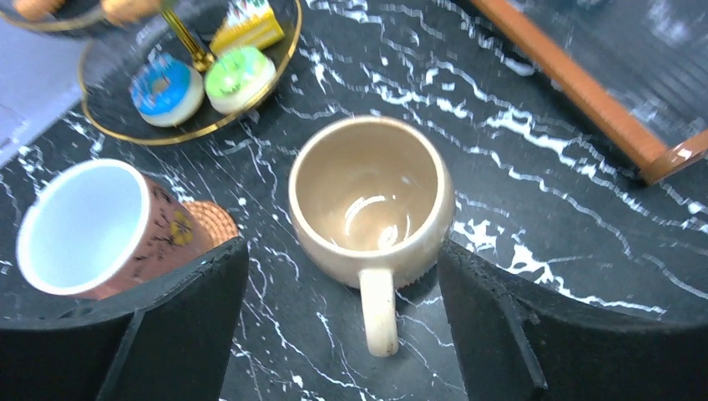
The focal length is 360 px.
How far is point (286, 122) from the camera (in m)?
0.341
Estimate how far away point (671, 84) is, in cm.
28.4
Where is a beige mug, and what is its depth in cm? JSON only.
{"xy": [370, 185], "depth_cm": 27.0}
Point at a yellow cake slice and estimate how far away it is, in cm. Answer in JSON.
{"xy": [249, 28], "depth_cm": 35.3}
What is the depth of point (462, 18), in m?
0.350
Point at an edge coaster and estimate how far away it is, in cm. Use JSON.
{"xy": [214, 219], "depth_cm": 31.1}
